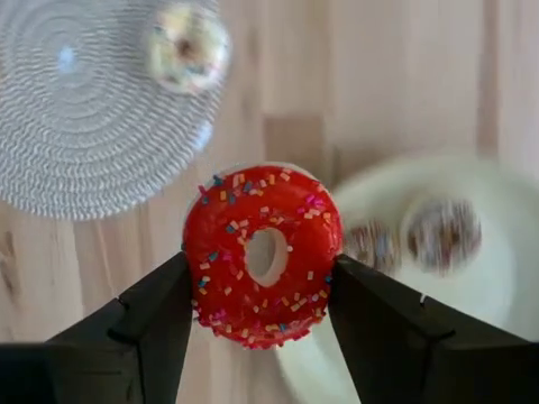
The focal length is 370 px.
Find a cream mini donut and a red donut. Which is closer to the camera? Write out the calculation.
Cream mini donut: at (189, 40), depth ≈ 19.7 cm
Red donut: at (261, 312), depth ≈ 9.2 cm
Depths: 9.2 < 19.7
Answer: red donut
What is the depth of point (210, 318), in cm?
9.2
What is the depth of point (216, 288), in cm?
9.1
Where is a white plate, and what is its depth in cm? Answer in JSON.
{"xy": [515, 287], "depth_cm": 23.0}
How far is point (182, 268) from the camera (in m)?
0.091
